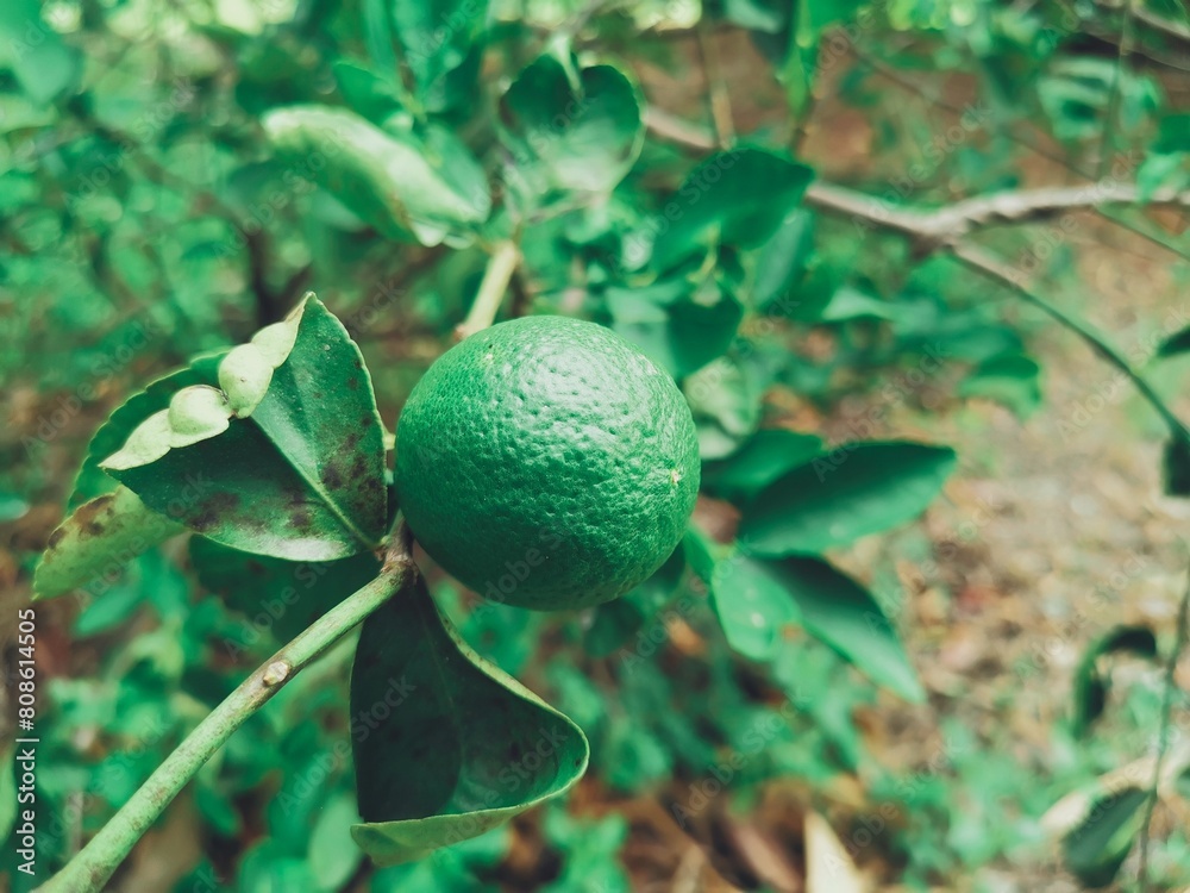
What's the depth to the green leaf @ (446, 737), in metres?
0.166 metres.
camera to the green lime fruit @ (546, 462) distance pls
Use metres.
0.154 metres.
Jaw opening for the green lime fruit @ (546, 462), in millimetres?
43 millimetres.
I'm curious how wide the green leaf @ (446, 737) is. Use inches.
1.4 inches.
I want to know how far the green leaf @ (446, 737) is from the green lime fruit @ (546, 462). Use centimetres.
4.6 centimetres.
